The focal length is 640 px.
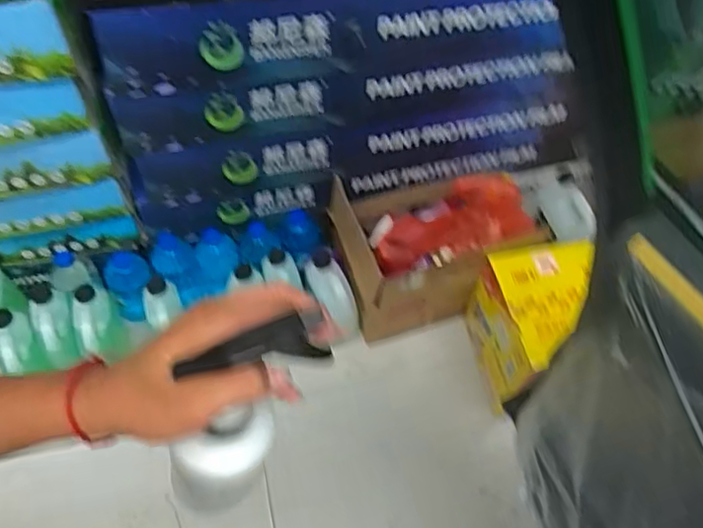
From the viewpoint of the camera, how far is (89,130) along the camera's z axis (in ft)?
3.94

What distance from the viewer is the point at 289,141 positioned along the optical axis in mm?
1351

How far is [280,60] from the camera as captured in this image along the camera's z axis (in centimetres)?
117.5

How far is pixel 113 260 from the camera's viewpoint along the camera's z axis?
1.49 meters

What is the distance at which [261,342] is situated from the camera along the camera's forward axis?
0.40m

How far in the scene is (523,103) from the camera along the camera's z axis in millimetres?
1426

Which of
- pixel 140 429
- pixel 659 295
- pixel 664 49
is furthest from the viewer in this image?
pixel 664 49

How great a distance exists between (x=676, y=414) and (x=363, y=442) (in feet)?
3.03

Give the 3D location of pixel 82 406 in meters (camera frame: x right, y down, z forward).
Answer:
(-0.166, 0.088, 0.396)

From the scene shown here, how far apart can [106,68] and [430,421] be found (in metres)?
0.98

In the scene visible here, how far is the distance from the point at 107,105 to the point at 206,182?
11.09 inches

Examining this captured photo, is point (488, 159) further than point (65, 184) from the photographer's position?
Yes

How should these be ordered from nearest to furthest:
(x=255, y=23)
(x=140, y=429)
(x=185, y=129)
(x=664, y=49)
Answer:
(x=140, y=429) → (x=255, y=23) → (x=185, y=129) → (x=664, y=49)

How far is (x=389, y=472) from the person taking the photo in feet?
4.62

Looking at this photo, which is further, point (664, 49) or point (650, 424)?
point (664, 49)

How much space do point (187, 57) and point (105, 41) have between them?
135 mm

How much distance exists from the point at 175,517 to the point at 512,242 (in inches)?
37.18

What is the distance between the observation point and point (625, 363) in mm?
623

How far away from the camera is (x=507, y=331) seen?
1326 mm

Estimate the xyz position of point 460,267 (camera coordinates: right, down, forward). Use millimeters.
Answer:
(236, 9, 1390)

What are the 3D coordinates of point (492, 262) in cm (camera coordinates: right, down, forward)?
(30.2, -0.4, 137.8)

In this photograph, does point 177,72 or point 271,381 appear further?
point 177,72

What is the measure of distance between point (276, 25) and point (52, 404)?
895 mm
